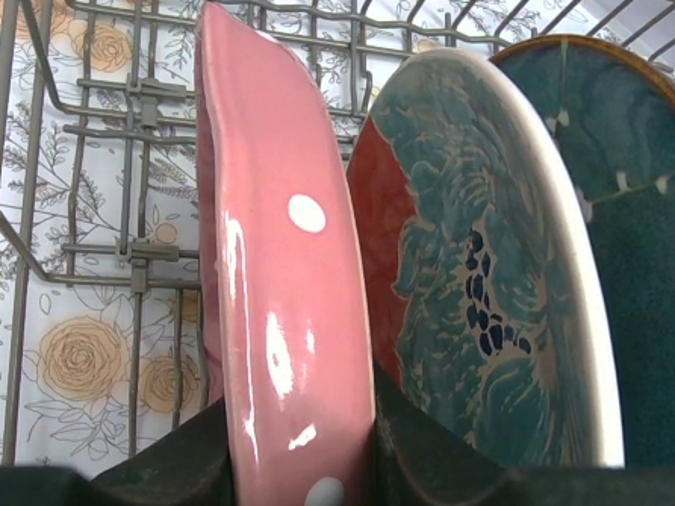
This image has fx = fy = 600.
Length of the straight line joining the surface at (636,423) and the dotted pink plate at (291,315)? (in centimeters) 10.3
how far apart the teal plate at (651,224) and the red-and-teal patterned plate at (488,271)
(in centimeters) 4.2
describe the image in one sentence A dark gripper is at a glossy pink dish with white dots, next to two teal-toned plates standing in a grey wire rack over a floral-printed surface.
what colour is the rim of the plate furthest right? Brown
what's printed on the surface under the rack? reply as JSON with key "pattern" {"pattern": "floral"}
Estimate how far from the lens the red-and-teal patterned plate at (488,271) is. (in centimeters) 16.5
